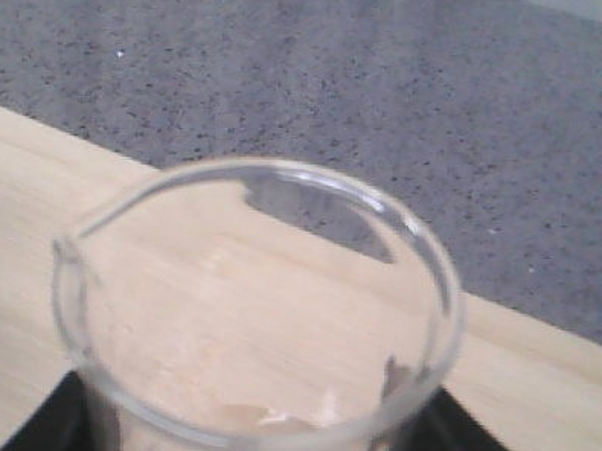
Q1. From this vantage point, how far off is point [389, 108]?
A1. ~34.4 centimetres

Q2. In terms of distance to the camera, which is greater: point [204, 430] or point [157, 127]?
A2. Point [157, 127]

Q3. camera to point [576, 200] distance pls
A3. ~30.7 centimetres

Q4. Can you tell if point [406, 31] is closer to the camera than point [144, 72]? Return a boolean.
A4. False

